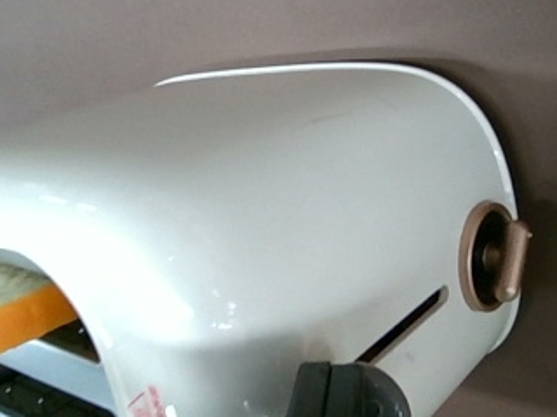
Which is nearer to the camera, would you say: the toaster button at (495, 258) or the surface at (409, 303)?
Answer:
the surface at (409, 303)
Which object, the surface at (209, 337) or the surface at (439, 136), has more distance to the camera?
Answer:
the surface at (439, 136)
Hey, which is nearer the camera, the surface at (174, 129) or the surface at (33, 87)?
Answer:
the surface at (174, 129)
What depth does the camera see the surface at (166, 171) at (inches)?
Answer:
around 7.2 in
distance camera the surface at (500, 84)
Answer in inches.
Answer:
around 9.9 in
